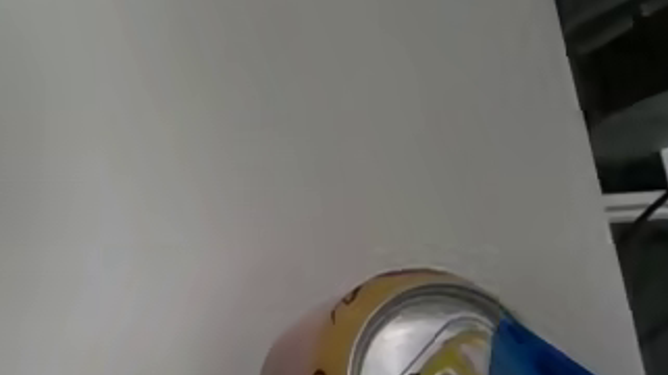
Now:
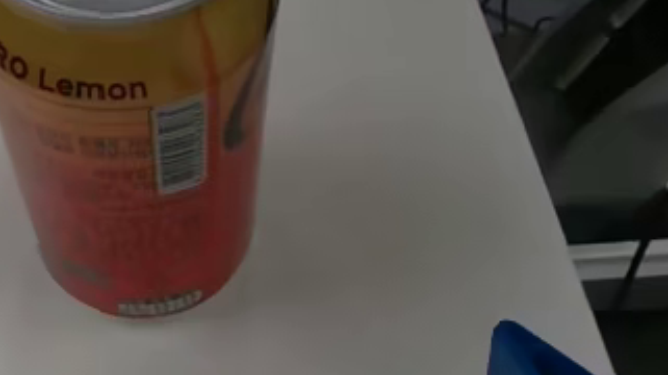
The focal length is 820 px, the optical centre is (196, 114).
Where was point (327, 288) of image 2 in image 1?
out of view
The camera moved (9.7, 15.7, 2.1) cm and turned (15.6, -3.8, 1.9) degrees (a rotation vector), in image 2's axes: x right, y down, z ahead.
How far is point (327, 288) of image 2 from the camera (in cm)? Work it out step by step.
Same point in image 1: out of view, so can't triangulate
Estimated depth ≈ 24.7 cm
